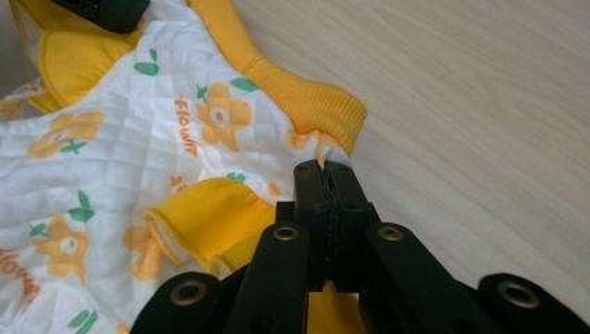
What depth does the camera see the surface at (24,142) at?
It's roughly 0.097 m from the lens.
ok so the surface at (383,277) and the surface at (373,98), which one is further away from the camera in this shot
The surface at (373,98), I'd say.
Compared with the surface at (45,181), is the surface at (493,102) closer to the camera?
No.
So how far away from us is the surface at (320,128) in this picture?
It's about 0.094 m away.
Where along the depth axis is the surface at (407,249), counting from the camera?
Roughly 0.064 m.
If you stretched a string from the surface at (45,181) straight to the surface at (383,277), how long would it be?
Somewhere around 0.098 m.
